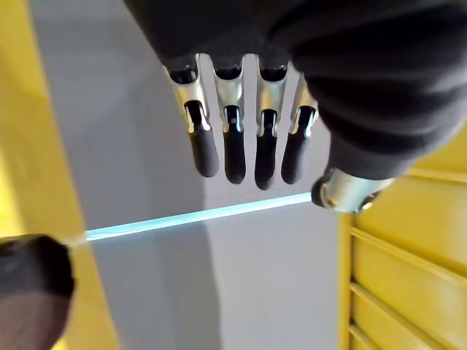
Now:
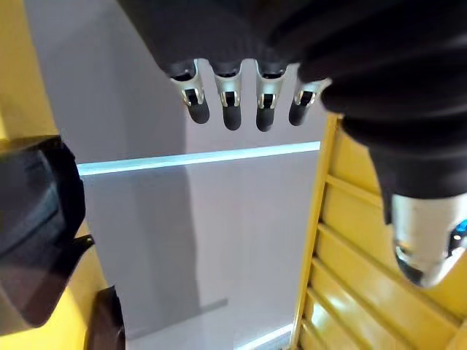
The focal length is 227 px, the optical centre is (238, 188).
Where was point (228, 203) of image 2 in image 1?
[253, 257]
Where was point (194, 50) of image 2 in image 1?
on the gripper
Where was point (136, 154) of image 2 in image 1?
[158, 214]
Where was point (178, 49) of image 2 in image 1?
on the gripper
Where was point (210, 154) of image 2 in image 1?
[231, 208]
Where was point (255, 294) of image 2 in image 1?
out of view
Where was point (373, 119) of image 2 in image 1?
on the gripper
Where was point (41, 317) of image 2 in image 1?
out of view
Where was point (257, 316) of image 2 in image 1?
out of view
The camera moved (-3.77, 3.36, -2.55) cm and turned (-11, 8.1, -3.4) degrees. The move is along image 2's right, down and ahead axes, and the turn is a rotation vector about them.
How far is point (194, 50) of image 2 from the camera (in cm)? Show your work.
In image 1: it moves with the camera, so can't triangulate
Estimated depth ≈ 6.6 cm
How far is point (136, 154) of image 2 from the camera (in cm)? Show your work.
In image 1: (158, 214)
Lens distortion: small
With the camera's turn undone = (158, 214) rotated by (11, -8.1, 3.4) degrees = (120, 164)
Shift in x = 120 − 136 = -16 px
Pixels from centre = 120 − 238 = -118 px
Depth = (focal length × move right − pixels from centre × move ahead) / shift = (227 × (-3.77) − (-118) × (-2.55)) / (-16) = (-855.79 − 300.9) / (-16) = -1156.69 / (-16) = 72.3 cm
